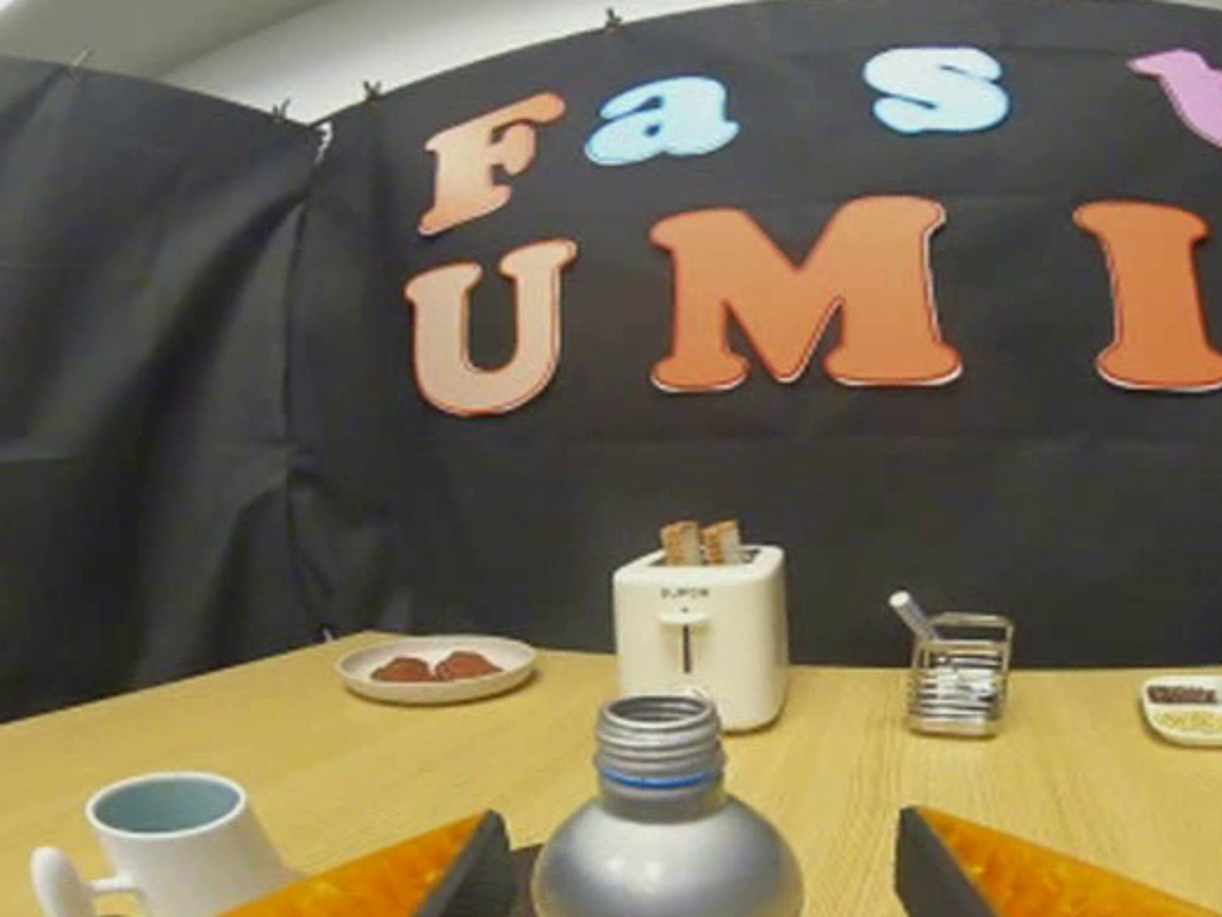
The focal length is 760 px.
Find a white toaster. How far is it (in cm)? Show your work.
Position in the image: (696, 614)
Edges: (616, 642), (786, 637)
Span in the image = sqrt((786 - 616)^2 + (642 - 637)^2) = 170 px
Real span ≈ 14.4 cm
Distance from the camera = focal length * real span / span in the image = 760 * 14.4 / 170 = 64.4 cm
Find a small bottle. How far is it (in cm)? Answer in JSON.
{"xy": [665, 871], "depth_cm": 17.7}
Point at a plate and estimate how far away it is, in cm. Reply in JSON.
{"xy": [479, 642], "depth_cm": 91.1}
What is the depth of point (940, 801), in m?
0.47
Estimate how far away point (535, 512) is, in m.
1.08
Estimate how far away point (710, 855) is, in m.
0.18
